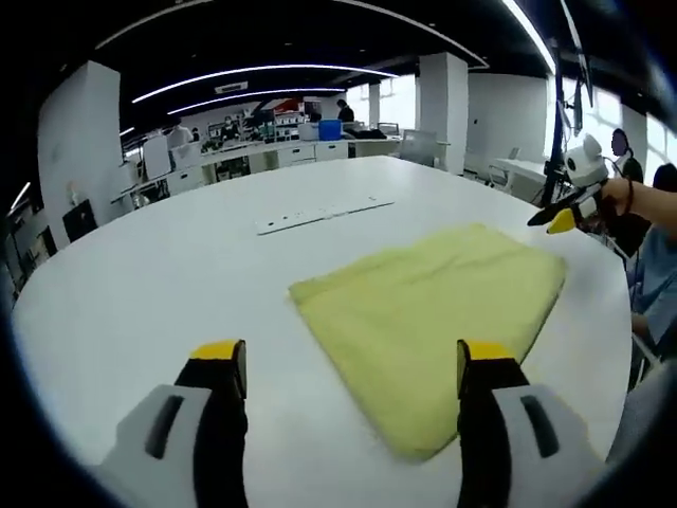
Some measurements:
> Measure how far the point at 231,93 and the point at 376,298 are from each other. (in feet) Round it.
~23ft
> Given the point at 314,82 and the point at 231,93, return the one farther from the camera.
the point at 314,82
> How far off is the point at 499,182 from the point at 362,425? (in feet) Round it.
~10ft
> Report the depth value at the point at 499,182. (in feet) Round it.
~8ft
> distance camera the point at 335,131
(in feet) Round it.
~8ft
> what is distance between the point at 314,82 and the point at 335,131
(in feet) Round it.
~16ft
